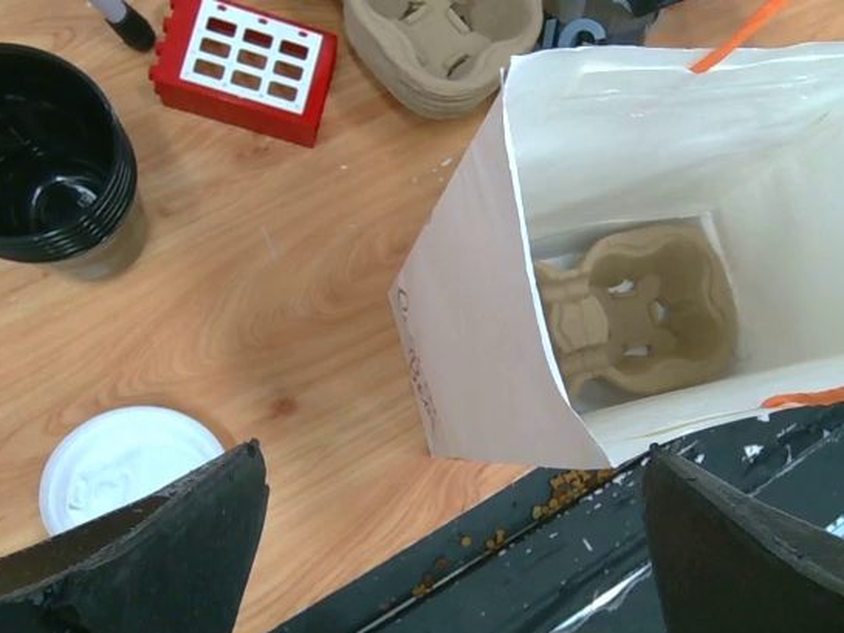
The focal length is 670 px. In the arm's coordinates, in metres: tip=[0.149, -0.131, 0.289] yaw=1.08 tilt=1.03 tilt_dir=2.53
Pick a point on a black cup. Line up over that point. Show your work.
Black cup: at (11, 161)
Where the gripper would land: (361, 461)
Error right in the picture ~ -0.188 m
Error up in the picture ~ 0.149 m
Picture right, in the arm's axes = (cos(yaw), sin(yaw)) = (cos(1.08), sin(1.08)) = (0.471, 0.882)
Picture up, in the arm's axes = (-sin(yaw), cos(yaw)) = (-0.882, 0.471)
Move = error right * picture right + error up * picture up = -0.188 * (0.471, 0.882) + 0.149 * (-0.882, 0.471) = (-0.220, -0.096) m
Target = tip + move = (0.149, -0.131) + (-0.220, -0.096) = (-0.071, -0.227) m
Length of the move = sqrt((-0.220)**2 + (-0.096)**2) = 0.240 m
Lined up before moving (within 0.02 m)? 0.240 >= 0.02, so no
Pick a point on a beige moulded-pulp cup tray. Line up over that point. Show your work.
Beige moulded-pulp cup tray: at (435, 45)
Where the gripper would land: (361, 461)
Error right in the picture ~ 0.036 m
Error up in the picture ~ 0.266 m
Picture right, in the arm's axes = (cos(yaw), sin(yaw)) = (cos(1.08), sin(1.08)) = (0.471, 0.882)
Picture up, in the arm's axes = (-sin(yaw), cos(yaw)) = (-0.882, 0.471)
Move = error right * picture right + error up * picture up = 0.036 * (0.471, 0.882) + 0.266 * (-0.882, 0.471) = (-0.218, 0.157) m
Target = tip + move = (0.149, -0.131) + (-0.218, 0.157) = (-0.069, 0.026) m
Length of the move = sqrt((-0.218)**2 + 0.157**2) = 0.269 m
Lined up before moving (within 0.02 m)? 0.269 >= 0.02, so no
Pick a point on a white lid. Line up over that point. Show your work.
White lid: at (135, 448)
Where the gripper would land: (361, 461)
Error right in the picture ~ -0.126 m
Error up in the picture ~ 0.005 m
Picture right, in the arm's axes = (cos(yaw), sin(yaw)) = (cos(1.08), sin(1.08)) = (0.471, 0.882)
Picture up, in the arm's axes = (-sin(yaw), cos(yaw)) = (-0.882, 0.471)
Move = error right * picture right + error up * picture up = -0.126 * (0.471, 0.882) + 0.005 * (-0.882, 0.471) = (-0.064, -0.109) m
Target = tip + move = (0.149, -0.131) + (-0.064, -0.109) = (0.085, -0.240) m
Length of the move = sqrt((-0.064)**2 + (-0.109)**2) = 0.126 m
Lined up before moving (within 0.02 m)? 0.126 >= 0.02, so no
